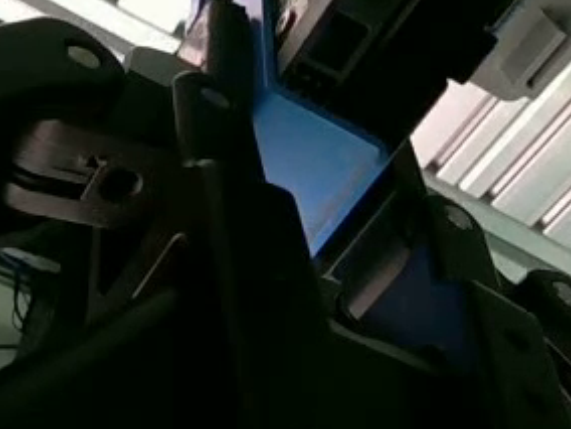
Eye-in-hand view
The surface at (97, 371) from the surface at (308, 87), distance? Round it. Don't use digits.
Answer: seven centimetres
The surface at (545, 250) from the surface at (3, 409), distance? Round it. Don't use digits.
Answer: forty-six centimetres
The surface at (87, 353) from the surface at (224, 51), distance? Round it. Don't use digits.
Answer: seven centimetres
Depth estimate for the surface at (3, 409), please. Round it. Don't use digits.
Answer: six centimetres
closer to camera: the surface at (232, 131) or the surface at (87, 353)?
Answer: the surface at (87, 353)
